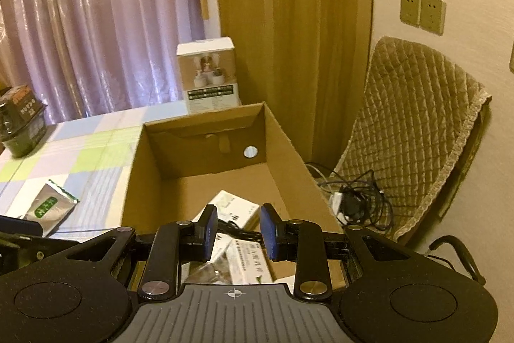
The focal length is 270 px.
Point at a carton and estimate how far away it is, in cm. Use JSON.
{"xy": [205, 61], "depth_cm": 57.5}
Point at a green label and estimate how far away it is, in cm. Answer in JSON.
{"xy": [51, 201], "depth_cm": 41.6}
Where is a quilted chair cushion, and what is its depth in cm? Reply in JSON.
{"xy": [415, 120], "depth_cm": 55.4}
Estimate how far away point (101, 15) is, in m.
1.264
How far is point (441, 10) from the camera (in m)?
0.433
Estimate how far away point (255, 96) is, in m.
0.810
